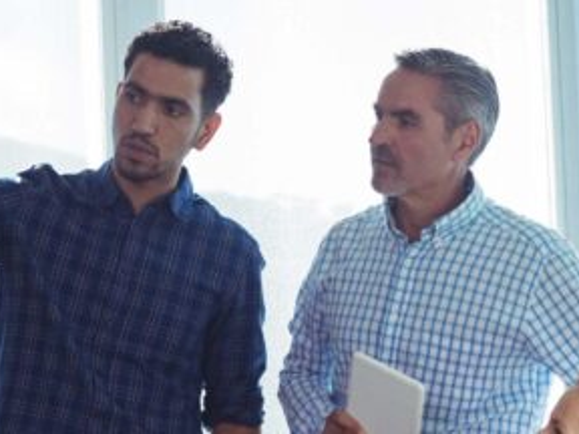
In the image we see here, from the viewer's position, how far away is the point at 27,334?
2.37m

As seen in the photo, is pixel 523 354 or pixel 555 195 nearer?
pixel 523 354

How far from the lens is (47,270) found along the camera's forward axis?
7.87 feet

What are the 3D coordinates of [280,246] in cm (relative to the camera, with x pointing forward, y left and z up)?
(331, 2, -6)

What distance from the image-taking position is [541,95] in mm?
3209

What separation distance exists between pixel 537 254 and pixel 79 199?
77cm

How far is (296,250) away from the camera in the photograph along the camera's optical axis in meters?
3.31

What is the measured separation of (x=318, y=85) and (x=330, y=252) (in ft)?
2.22

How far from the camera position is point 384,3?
3241 millimetres

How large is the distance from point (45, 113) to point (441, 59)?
1.08m

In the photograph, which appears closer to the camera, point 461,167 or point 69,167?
point 461,167

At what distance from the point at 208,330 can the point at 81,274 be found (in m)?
0.24

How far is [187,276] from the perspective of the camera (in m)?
2.48

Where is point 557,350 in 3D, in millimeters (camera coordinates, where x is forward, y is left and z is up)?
(2447, -434, -217)

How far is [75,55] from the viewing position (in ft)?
11.3

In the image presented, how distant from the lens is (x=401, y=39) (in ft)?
10.6

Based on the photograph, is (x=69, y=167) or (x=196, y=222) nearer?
(x=196, y=222)

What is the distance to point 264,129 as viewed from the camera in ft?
10.9

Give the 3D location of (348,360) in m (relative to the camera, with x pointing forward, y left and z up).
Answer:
(2.55, -0.10, -0.24)

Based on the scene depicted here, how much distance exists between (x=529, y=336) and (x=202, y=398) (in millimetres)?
628

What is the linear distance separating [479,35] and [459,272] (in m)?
0.83
